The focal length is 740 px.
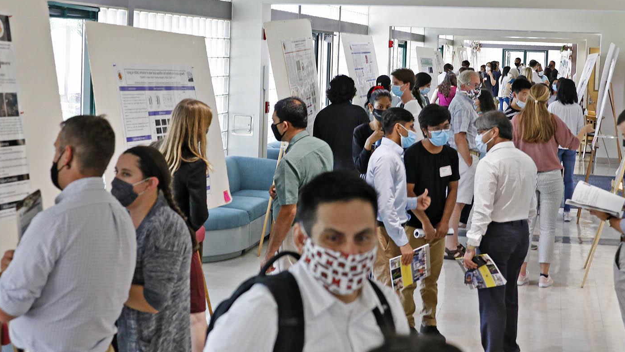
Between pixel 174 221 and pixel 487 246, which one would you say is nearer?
pixel 174 221

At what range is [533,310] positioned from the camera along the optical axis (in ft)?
20.8

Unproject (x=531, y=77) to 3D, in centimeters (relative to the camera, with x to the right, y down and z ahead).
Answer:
(602, -269, 2032)

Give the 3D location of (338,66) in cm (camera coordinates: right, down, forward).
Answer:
(48, -206, 1388)

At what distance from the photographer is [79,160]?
2.61 meters

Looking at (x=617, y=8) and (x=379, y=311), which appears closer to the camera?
(x=379, y=311)

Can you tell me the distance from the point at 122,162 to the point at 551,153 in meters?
4.65

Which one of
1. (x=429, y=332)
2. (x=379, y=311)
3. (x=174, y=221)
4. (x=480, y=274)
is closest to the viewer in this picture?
(x=379, y=311)

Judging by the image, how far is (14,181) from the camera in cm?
340

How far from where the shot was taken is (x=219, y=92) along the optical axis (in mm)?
9086

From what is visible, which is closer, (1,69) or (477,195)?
(1,69)

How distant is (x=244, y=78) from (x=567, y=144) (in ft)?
13.2

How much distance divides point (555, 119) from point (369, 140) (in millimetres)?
1919

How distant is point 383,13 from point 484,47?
22484mm

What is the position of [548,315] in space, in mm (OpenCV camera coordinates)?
(1978, 1174, 6223)

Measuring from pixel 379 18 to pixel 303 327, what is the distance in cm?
1401

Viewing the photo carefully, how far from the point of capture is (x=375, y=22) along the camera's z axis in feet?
49.7

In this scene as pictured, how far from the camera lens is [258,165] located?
8.86 m

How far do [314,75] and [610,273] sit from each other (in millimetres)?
3830

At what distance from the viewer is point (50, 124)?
369 centimetres

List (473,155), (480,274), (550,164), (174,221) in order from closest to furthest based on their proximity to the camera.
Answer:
1. (174,221)
2. (480,274)
3. (550,164)
4. (473,155)

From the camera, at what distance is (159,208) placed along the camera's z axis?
314cm

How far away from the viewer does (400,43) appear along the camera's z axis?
18711mm
